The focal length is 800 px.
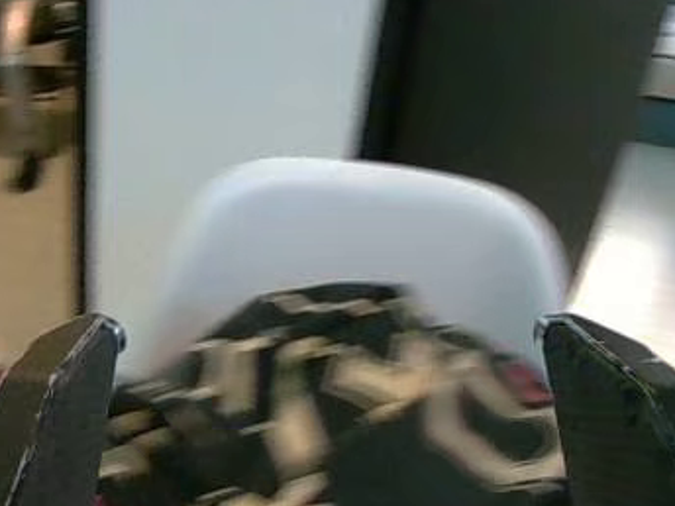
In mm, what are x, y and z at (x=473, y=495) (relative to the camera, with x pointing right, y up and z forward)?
(50, -89, 301)

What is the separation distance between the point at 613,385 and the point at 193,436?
26.0 centimetres

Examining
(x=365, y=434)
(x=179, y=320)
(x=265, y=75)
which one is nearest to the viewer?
(x=365, y=434)

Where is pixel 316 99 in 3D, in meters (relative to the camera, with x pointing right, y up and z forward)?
(-0.025, 0.181, 0.933)

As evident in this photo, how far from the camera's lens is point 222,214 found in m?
0.520

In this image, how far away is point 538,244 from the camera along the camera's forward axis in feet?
1.823

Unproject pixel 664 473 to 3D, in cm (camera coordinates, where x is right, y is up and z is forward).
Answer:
(3.2, -2.2, 8.1)

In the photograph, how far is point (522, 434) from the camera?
346 millimetres

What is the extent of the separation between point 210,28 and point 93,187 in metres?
0.263

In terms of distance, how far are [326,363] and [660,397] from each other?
0.915ft

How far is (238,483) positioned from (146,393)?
0.090m

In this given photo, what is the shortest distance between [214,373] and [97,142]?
0.676m

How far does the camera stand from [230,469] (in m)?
0.310

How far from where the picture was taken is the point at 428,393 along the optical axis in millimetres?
351

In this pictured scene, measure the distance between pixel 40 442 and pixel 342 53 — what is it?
0.868m

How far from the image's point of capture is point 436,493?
29.6cm

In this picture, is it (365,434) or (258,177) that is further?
(258,177)

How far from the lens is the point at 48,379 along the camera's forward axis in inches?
3.43

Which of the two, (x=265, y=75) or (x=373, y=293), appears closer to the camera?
(x=373, y=293)

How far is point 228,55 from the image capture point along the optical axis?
91.7cm

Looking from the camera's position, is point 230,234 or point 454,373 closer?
point 454,373

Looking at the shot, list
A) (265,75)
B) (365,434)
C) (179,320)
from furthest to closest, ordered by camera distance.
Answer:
(265,75) > (179,320) > (365,434)

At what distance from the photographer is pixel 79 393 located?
3.66 inches
